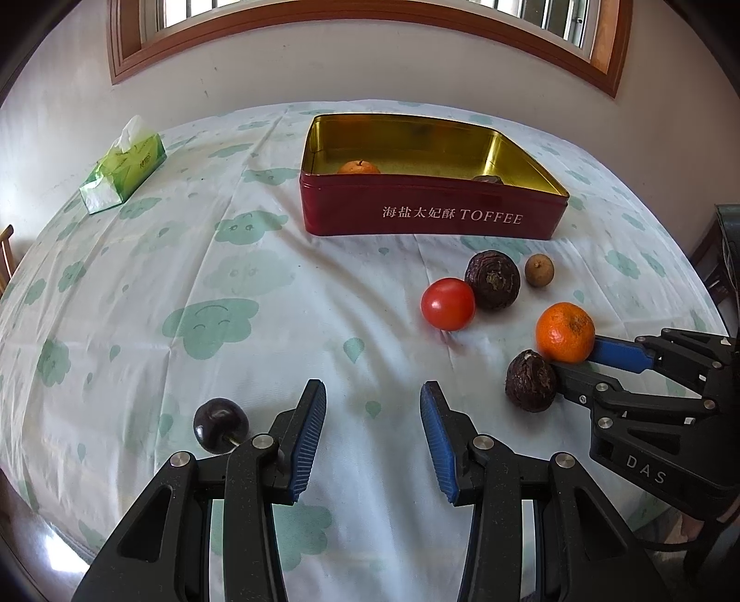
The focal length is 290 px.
> Suppose someone rolled the orange @ 564,331 directly at the tomato @ 448,302. Would it head toward the left or right of the photo?
left
> If this picture were projected onto a screen, which side would the small brown fruit @ 538,268 be on for the audience in front: left or right?
right
> With pixel rows counted downward from the top edge, which has the smaller row number, the dark wrinkled fruit @ 530,377 or the small brown fruit @ 538,268?
the small brown fruit
